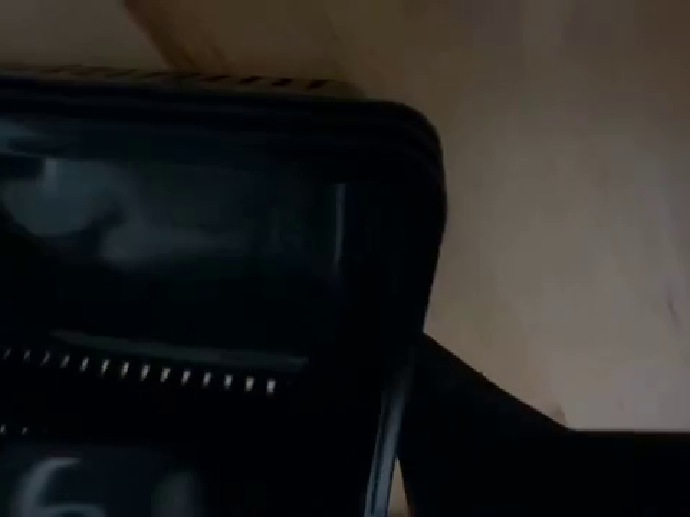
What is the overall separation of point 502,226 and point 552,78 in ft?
0.13

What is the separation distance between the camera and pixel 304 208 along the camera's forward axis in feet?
0.42

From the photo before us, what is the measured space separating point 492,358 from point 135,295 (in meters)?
0.12

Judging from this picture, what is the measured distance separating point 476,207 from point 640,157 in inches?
1.60

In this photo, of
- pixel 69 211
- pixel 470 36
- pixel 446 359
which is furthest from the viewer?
pixel 69 211

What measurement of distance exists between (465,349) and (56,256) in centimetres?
13.7

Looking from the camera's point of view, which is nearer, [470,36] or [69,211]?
[470,36]

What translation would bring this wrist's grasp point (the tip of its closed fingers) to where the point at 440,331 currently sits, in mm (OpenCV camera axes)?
(23, 4, 47)

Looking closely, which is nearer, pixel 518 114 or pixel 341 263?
pixel 518 114

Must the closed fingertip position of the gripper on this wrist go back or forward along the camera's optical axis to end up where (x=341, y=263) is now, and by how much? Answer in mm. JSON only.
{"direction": "forward", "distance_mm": 28}

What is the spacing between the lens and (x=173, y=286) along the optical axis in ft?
0.48

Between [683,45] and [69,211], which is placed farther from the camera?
[69,211]

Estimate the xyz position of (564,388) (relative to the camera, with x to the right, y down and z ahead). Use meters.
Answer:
(0.079, 0.047, 0.169)

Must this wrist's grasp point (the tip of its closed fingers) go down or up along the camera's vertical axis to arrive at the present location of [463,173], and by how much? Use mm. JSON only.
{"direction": "up", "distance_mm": 42}

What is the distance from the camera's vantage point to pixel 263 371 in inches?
6.31

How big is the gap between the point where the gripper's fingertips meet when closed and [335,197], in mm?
41

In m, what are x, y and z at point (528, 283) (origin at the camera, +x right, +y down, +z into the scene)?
(0.056, 0.008, 0.142)

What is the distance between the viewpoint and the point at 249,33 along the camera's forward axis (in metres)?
0.11

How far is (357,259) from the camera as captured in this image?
0.445ft

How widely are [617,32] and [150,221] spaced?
0.13m

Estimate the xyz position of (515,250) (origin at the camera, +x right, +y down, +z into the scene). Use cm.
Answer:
(4.9, -0.2, 13.5)

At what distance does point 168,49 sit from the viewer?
0.11 meters

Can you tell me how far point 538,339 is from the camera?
15.6 centimetres

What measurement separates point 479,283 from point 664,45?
0.243 feet

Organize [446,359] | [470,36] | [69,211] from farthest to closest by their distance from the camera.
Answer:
1. [69,211]
2. [470,36]
3. [446,359]

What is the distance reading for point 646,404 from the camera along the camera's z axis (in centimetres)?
16.9

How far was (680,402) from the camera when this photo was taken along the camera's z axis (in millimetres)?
167
